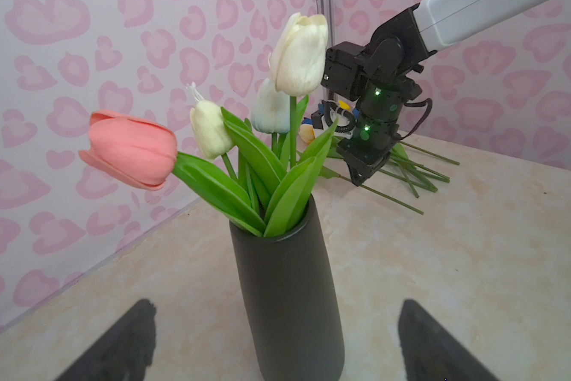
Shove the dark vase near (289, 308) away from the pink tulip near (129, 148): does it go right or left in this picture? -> right
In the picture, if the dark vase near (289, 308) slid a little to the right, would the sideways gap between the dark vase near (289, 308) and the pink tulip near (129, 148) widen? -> yes
